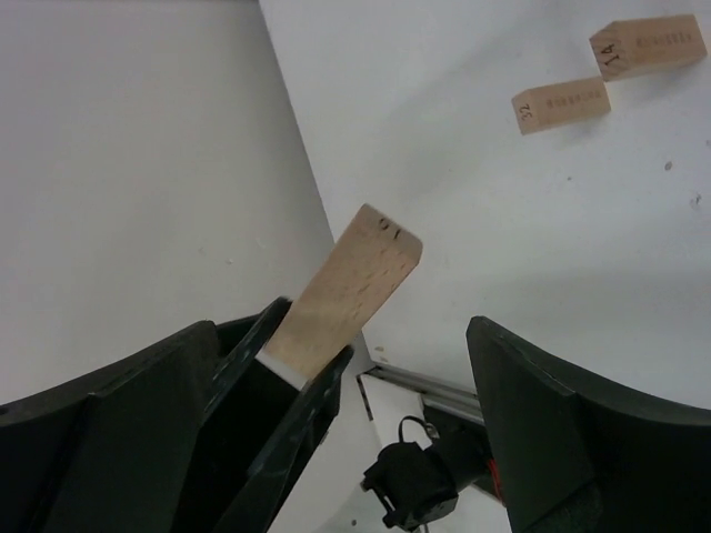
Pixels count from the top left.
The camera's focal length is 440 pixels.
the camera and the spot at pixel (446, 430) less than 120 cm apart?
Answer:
yes
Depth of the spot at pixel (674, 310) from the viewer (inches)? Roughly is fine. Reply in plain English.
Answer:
Measured from the camera, the spot at pixel (674, 310) is 12 in away.
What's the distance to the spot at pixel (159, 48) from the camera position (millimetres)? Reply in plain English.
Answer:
Measured from the camera, the spot at pixel (159, 48) is 715 mm away.
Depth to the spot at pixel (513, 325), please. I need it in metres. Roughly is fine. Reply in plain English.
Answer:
The depth of the spot at pixel (513, 325) is 0.44 m.
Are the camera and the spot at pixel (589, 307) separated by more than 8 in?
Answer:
yes
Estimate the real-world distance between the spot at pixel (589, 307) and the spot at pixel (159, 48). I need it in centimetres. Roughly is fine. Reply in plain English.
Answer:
As the crow flies, the spot at pixel (589, 307) to the spot at pixel (159, 48) is 74 cm.
